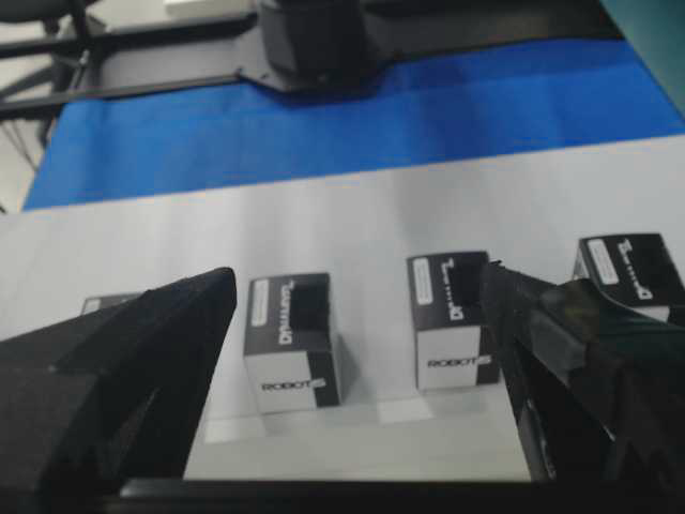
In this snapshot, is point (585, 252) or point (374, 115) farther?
point (374, 115)

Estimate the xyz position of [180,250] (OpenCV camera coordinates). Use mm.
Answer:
(-116, -12, 511)

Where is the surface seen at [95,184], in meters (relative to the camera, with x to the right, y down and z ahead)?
(-0.248, -0.084, 0.711)

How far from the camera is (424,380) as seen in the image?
0.394 meters

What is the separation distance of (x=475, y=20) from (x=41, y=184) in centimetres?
55.9

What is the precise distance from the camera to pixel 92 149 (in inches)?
29.79

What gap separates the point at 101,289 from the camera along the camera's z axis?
49.1 cm

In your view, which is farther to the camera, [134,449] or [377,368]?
[377,368]

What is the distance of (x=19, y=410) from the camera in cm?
8.1

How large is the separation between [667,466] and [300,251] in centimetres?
42.7

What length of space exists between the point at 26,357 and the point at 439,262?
31.9 cm

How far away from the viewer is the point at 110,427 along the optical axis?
3.73 inches

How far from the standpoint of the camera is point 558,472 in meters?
0.114

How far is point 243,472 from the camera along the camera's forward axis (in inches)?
15.53

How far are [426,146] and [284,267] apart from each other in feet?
0.935

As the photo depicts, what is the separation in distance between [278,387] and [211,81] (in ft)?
1.796

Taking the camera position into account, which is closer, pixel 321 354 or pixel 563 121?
pixel 321 354

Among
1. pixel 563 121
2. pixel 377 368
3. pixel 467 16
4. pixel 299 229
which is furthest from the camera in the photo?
pixel 467 16

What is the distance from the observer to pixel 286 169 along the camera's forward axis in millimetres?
702

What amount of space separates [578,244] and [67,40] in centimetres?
79.1

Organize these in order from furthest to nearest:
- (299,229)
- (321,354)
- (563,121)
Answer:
(563,121) → (299,229) → (321,354)

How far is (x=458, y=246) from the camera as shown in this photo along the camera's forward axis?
1.592 feet

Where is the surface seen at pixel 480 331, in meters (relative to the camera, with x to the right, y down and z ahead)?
(0.074, 0.034, 0.365)
